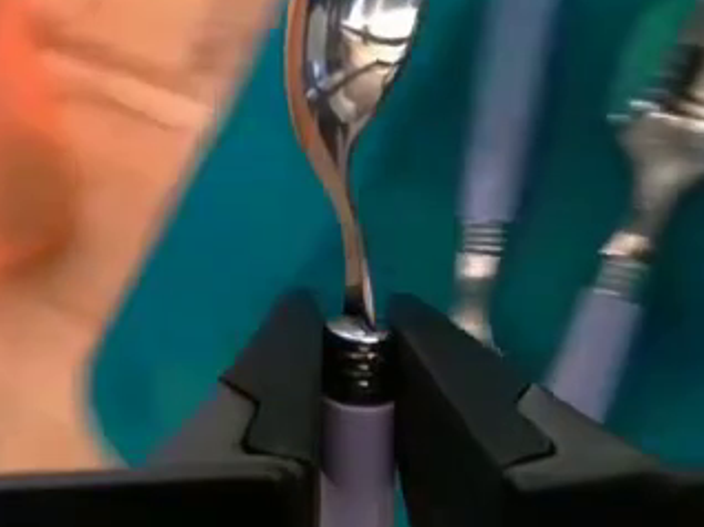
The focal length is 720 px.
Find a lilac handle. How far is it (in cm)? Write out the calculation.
Location: (589, 362)
Edges: (565, 340), (625, 364)
Size in pixels = √((625 − 565)² + (364 − 340)²) = 65 px
Physical size ≈ 1.6 cm
Distance = focal length × physical size ÷ size in pixels = 720 × 1.6 ÷ 65 = 17.7 cm
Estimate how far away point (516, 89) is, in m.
0.193
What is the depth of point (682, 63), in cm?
16.5
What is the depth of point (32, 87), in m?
0.283
